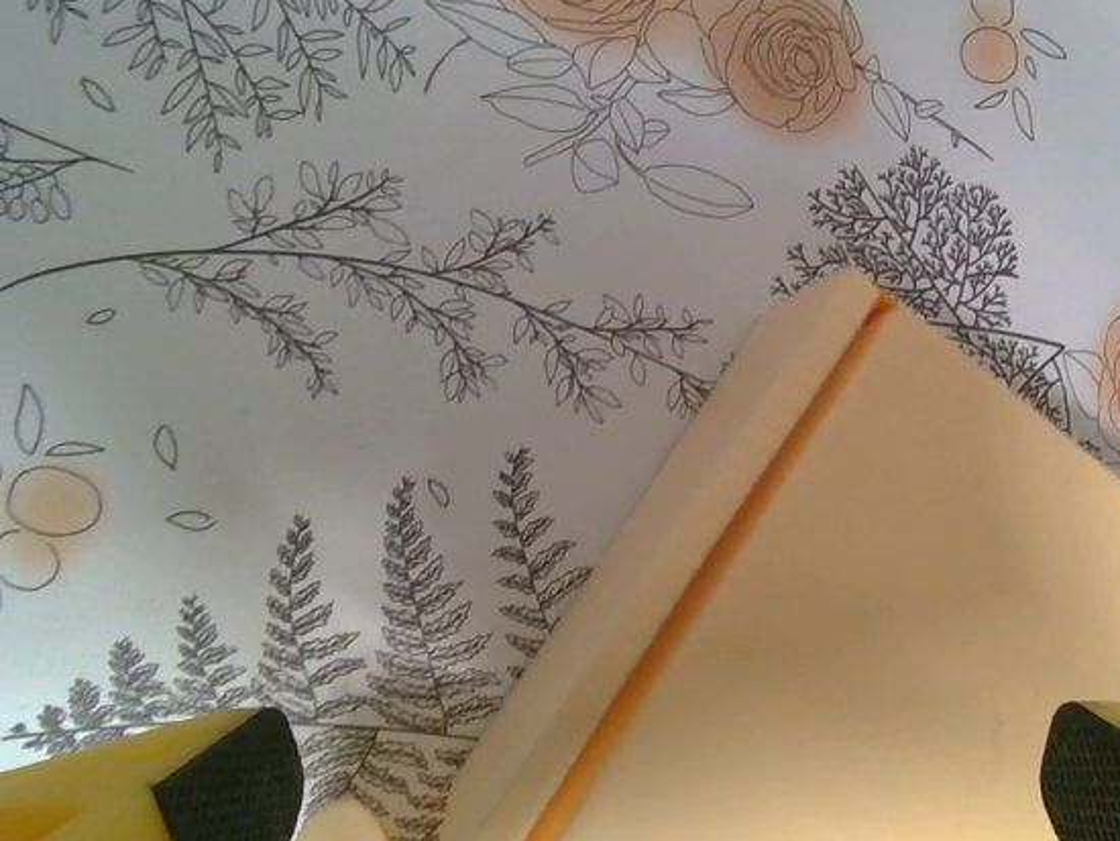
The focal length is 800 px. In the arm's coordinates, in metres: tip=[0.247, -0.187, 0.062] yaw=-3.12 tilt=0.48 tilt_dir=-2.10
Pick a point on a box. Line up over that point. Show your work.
Box: at (937, 636)
Where the gripper would land: (655, 716)
Error right in the image ≈ 0.041 m
Error up in the image ≈ 0.007 m
Image right, in the arm's axes = (cos(yaw), sin(yaw)) = (cos(-3.12), sin(-3.12)) = (-1.000, -0.022)
Image up, in the arm's axes = (-sin(yaw), cos(yaw)) = (0.022, -1.000)
Move = error right × image right + error up × image up = 0.041 × (-1.000, -0.022) + 0.007 × (0.022, -1.000) = (-0.041, -0.008) m
Target = tip + move = (0.247, -0.187) + (-0.041, -0.008) = (0.206, -0.195) m
Distance to move = √((-0.041)² + (-0.008)²) = 0.042 m
Already lined up (within 0.02 m)? 0.042 ≥ 0.02, so no
